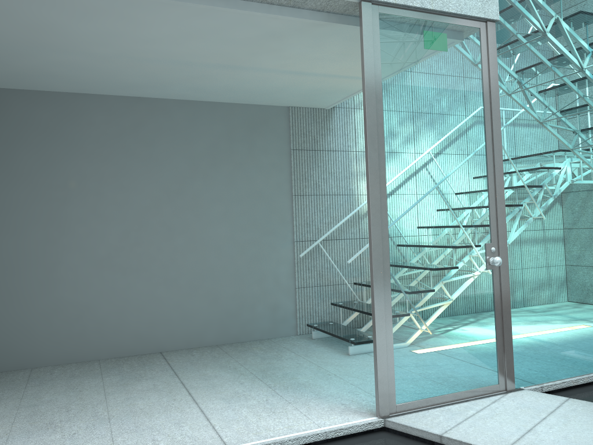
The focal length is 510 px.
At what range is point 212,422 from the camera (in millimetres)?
2485

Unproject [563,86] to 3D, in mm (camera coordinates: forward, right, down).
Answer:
(3080, 1601, -708)

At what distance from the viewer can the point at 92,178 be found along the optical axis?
388 centimetres

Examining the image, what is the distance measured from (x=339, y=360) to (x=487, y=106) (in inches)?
76.1

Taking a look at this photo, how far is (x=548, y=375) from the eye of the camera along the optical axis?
290 centimetres

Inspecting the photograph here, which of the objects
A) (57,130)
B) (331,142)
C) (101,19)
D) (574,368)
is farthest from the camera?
(331,142)

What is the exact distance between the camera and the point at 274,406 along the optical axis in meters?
2.68

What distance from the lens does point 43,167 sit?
375 cm

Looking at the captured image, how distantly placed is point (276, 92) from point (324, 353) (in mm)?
2033

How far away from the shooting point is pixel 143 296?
397 centimetres

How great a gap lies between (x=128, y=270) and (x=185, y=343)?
2.42 ft

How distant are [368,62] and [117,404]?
7.38 feet

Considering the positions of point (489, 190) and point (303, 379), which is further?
point (303, 379)

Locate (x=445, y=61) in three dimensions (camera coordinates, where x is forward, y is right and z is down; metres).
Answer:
(2.75, 0.80, -0.77)

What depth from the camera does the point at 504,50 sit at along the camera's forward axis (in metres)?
2.91

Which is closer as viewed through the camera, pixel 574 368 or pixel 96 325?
pixel 574 368

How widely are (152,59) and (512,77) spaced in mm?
2153

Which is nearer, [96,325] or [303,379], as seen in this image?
[303,379]

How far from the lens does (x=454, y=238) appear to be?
2.71 m

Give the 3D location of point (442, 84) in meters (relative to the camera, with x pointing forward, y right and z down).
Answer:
(2.73, 0.78, -0.64)

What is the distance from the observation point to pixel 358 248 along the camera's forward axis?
4715mm

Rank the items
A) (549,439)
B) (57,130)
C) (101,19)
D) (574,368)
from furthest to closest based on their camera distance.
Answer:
(57,130)
(574,368)
(101,19)
(549,439)

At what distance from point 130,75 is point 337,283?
246 cm
